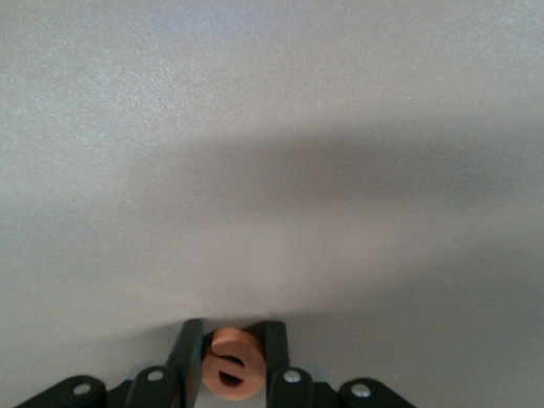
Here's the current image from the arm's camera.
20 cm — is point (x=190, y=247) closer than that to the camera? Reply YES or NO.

YES

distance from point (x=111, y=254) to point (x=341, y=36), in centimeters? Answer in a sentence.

The distance is about 11.8 cm.

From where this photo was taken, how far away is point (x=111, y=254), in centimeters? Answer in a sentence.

It's about 15.5 cm away.

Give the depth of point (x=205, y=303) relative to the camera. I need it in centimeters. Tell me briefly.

Estimated at 15.8 cm.

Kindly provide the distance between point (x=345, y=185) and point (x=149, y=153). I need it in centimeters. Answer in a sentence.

I get 7.3 cm.

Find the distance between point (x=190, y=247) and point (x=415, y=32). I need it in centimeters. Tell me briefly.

Straight line: 11.2 cm.

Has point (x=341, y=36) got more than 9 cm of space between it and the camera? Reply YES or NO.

YES

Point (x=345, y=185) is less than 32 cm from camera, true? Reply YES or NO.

YES

